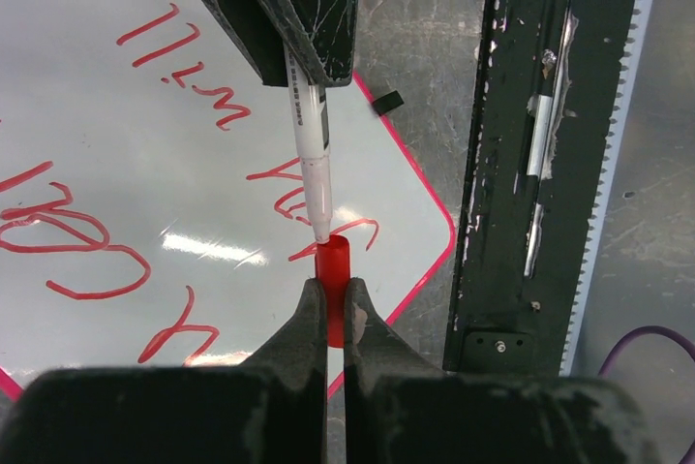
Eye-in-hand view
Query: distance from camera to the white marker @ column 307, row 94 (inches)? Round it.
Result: Approximately 4 in.
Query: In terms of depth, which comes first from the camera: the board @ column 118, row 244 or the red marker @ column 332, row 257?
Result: The red marker.
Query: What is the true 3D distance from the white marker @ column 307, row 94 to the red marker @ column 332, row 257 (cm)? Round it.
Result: Approximately 5 cm.
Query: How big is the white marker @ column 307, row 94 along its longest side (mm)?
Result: Approximately 52 mm.
